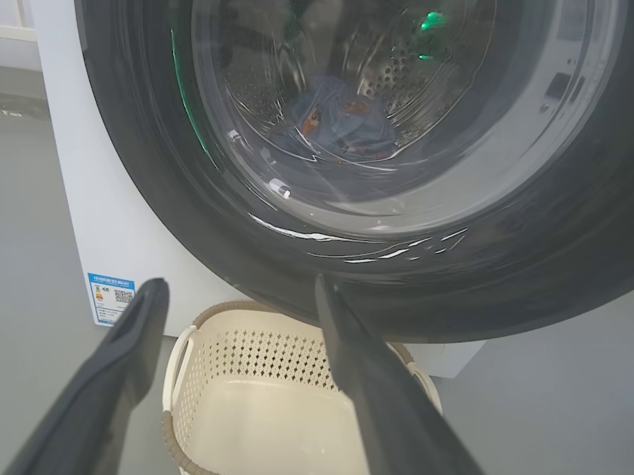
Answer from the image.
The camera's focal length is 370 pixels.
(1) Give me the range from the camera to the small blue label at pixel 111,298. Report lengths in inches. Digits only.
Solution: 19.4
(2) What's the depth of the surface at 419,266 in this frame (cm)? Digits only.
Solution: 41.0
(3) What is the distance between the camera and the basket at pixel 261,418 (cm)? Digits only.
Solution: 50.5
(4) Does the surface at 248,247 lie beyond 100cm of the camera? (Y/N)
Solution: N.
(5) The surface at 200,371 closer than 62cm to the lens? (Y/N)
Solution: Y.
